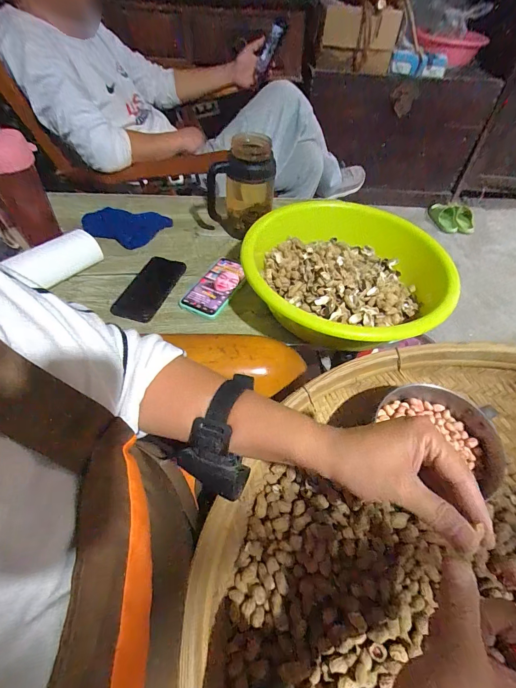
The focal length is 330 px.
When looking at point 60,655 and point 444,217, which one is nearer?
point 60,655

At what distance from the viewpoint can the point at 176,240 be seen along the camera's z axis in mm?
715

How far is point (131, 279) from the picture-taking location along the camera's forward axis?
24.69 inches

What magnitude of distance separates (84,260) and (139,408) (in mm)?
469

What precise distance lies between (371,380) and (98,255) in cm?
55.6

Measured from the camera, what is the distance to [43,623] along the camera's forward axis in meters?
0.16

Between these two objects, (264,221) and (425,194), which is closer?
(264,221)

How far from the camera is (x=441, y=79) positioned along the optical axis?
5.159 ft

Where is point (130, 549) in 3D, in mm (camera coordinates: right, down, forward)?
(-81, 131, 208)

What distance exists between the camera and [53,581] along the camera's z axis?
16.7cm

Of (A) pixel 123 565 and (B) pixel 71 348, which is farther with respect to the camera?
(B) pixel 71 348

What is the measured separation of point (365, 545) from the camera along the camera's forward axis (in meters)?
0.35

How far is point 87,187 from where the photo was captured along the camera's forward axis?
903 millimetres

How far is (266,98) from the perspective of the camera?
2.975 feet

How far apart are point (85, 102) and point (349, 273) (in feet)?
2.42

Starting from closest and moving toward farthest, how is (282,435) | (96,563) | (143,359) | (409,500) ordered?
(96,563) → (409,500) → (282,435) → (143,359)

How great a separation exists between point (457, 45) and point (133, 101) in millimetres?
1583

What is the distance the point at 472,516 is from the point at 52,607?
0.25 m

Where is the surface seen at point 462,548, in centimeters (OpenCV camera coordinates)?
(13.5, 13.5, 21.7)

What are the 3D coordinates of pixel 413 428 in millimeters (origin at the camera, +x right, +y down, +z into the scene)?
(116, 63, 245)

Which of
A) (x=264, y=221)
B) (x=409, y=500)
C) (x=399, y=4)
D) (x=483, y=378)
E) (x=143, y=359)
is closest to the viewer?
(x=409, y=500)

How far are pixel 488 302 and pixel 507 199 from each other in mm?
916

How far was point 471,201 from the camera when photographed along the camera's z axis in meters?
1.98
